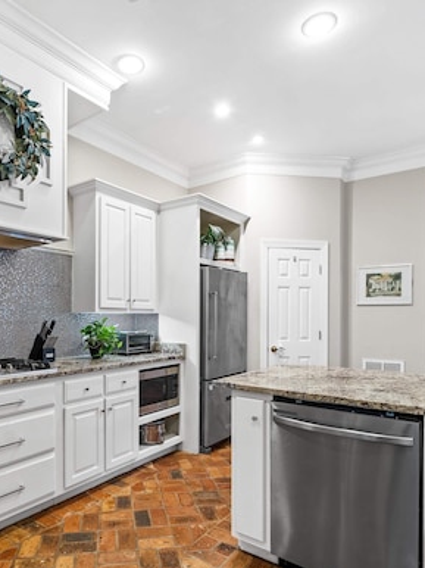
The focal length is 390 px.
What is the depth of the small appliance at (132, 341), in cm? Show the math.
Edges: (118, 341), (153, 342)
Actual size ≈ 32.1 cm
Size in the image = √((153 − 118)² + (342 − 341)²) = 35 px
Depth = focal length × actual size ÷ size in the image = 390 × 32.1 ÷ 35 = 357.7 cm
